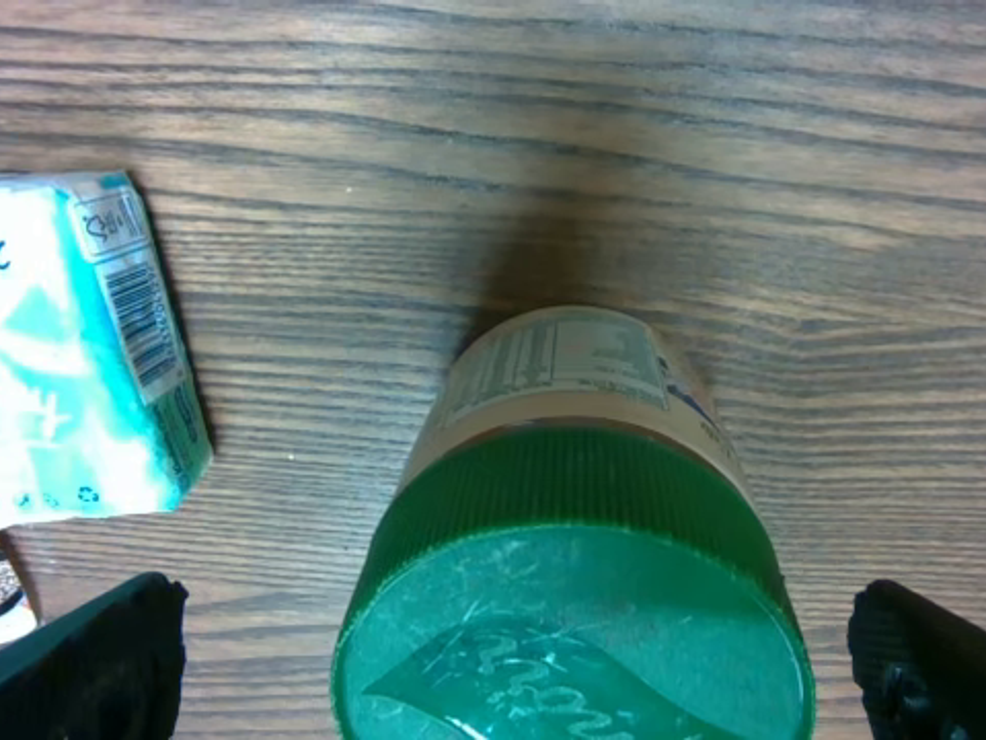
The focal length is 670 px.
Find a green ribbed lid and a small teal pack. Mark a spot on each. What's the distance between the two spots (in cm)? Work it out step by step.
Green ribbed lid: pixel (570, 609), depth ≈ 7.9 cm
Small teal pack: pixel (31, 331), depth ≈ 13.6 cm
Offset in the image plane ≈ 11.3 cm
Depth offset = 13.6 - 7.9 = 5.7 cm
Straight-line distance = √(offset in the image plane² + depth offset²) = √(11.3² + 5.7²) = 12.7 cm
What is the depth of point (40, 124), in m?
0.145
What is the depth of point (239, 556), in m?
0.188
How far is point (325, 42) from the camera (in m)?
0.136
